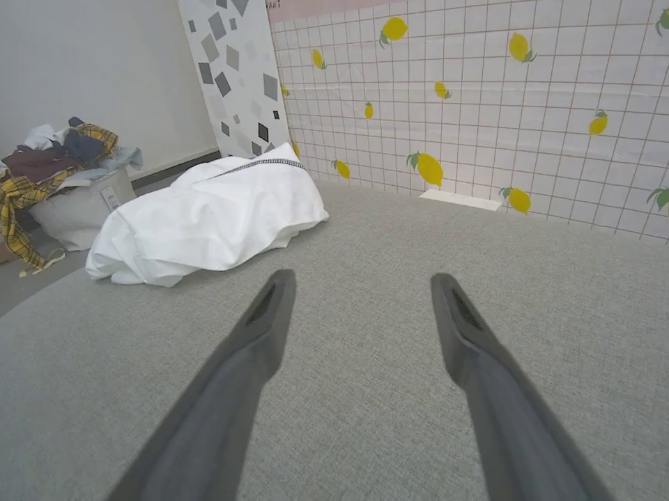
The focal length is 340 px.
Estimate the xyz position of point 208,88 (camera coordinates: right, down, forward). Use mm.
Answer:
(-527, -686, 1454)

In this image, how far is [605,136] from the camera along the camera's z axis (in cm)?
66.5

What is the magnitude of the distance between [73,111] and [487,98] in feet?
5.660

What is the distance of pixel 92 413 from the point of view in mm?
249

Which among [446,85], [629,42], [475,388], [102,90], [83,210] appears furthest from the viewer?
[102,90]

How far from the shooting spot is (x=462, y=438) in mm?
181

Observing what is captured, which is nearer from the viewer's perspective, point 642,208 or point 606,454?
point 606,454

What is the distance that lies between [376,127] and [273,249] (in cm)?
76.7

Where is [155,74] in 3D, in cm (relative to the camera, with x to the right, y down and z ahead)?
(-88.1, -86.7, 169.8)

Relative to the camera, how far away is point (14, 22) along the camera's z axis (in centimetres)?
130.6

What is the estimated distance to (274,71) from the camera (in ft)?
3.845

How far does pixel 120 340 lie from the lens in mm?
304

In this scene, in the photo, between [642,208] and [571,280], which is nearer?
[571,280]

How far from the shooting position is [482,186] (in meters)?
0.893

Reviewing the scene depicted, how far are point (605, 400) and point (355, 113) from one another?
100.3 centimetres

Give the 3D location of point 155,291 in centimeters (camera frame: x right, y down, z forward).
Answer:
(-18.1, 4.2, 35.5)

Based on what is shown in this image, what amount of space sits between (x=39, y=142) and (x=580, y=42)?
4.987 feet

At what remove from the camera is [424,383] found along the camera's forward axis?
8.33 inches

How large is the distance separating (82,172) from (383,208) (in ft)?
4.103

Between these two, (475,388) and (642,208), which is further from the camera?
(642,208)

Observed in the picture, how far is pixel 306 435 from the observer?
0.653 feet

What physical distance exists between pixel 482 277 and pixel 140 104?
193.4cm

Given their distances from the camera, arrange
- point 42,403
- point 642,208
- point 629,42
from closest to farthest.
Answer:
point 42,403
point 629,42
point 642,208
